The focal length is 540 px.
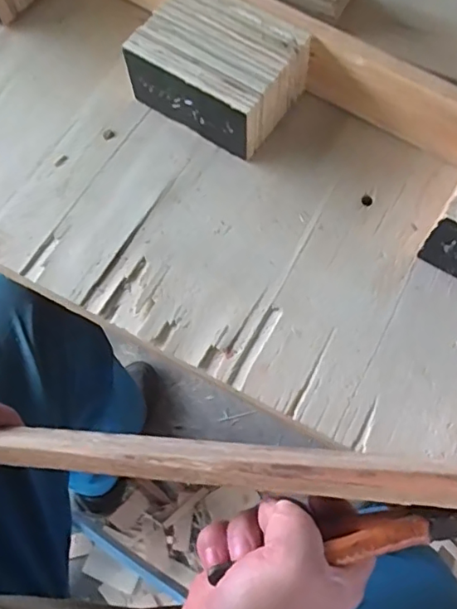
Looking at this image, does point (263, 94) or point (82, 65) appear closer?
point (263, 94)

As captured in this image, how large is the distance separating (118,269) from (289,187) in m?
0.16

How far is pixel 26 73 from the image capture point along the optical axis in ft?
1.70

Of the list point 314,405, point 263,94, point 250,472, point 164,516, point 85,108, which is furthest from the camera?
point 164,516

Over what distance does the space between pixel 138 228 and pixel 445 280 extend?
24.4 centimetres

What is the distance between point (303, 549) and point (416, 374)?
0.542 feet

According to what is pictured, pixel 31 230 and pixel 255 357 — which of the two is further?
pixel 31 230

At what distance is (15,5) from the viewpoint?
564 mm

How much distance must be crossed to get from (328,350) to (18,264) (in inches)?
9.75

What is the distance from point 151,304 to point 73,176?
0.463 feet

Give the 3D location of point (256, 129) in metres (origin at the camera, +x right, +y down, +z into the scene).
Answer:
(0.023, -0.143, 0.445)

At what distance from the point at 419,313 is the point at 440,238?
0.189 ft

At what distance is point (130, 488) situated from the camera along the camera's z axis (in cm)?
96.8

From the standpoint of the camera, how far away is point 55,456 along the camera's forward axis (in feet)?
1.15

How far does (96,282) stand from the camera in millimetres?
422

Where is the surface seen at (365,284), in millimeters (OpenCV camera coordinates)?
(105, -15, 415)

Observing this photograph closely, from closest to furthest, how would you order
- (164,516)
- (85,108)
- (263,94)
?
(263,94) < (85,108) < (164,516)

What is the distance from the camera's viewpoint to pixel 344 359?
39.4 cm

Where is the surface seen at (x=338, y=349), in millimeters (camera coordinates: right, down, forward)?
(81, 33, 396)

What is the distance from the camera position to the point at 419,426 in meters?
0.37

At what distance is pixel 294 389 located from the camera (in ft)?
1.26

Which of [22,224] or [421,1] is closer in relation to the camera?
[22,224]

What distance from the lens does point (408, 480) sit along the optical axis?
314 mm
